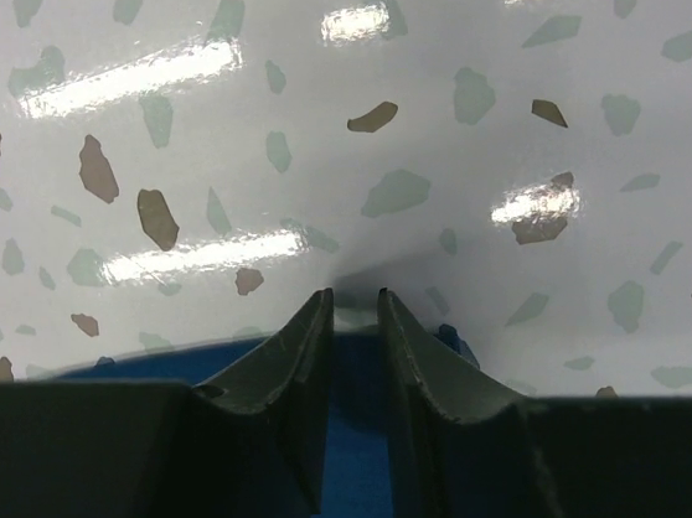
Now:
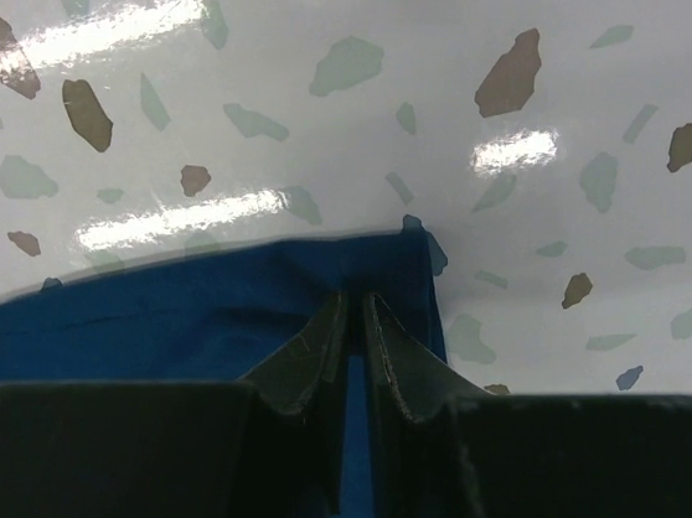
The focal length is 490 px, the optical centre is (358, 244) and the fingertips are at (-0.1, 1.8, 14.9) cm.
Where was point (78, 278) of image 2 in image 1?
[130, 357]
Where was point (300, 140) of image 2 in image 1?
[349, 253]
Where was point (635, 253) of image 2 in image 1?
[661, 371]
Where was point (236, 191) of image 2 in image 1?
[286, 293]
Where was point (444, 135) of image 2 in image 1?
[482, 257]
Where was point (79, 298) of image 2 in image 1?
[127, 373]
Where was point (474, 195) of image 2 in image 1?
[507, 311]
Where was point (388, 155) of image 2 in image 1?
[429, 272]
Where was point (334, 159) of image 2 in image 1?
[379, 271]
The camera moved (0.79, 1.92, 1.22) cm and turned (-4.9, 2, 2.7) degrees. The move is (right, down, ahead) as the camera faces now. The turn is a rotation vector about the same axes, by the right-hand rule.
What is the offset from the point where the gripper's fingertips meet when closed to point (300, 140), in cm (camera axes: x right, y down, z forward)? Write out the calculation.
Match in image 1: (349, 253)
Lens distortion: small
With the camera's turn undone = (349, 253) rotated by (4.9, -2, -2.7) degrees = (331, 212)
Parallax in y = 212 - 140 = 72 px
Pixels from centre = 212 - 244 = -32 px
Depth = (focal length * move down - pixels from centre * move ahead) / parallax = (490 * 1.92 - (-32) * 1.22) / 72 = (940.8 - (-39.04)) / 72 = 979.84 / 72 = 13.6 cm
Right of the camera = (x - centre x) * depth / focal length = (300 - 358) * 13.6 / 490 = -1.6 cm
Down from the camera = (y - centre y) * depth / focal length = (140 - 244) * 13.6 / 490 = -2.9 cm
From the fingertips = (right, down, depth) - fingertips = (-1.6, -2.9, 13.6) - (-0.1, 1.8, 14.9) = (-1.5, -4.7, -1.3) cm
If I closed now, would that point be between the fingertips? no
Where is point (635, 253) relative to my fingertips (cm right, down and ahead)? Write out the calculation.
Match in image 1: (661, 371)
Lens distortion: small
With the camera's turn undone = (661, 371) rotated by (4.9, -2, -2.7) degrees = (637, 312)
Parallax in y = 312 - 253 = 59 px
Pixels from centre = 312 - 244 = 68 px
Depth = (focal length * move down - pixels from centre * move ahead) / parallax = (490 * 1.92 - 68 * 1.22) / 59 = (940.8 - 82.96) / 59 = 857.84 / 59 = 14.5 cm
Right of the camera = (x - centre x) * depth / focal length = (635 - 358) * 14.5 / 490 = 8.2 cm
Down from the camera = (y - centre y) * depth / focal length = (253 - 244) * 14.5 / 490 = 0.3 cm
From the fingertips = (right, down, depth) - fingertips = (8.2, 0.3, 14.5) - (-0.1, 1.8, 14.9) = (8.3, -1.5, -0.4) cm
If I closed now, would that point be between the fingertips? no
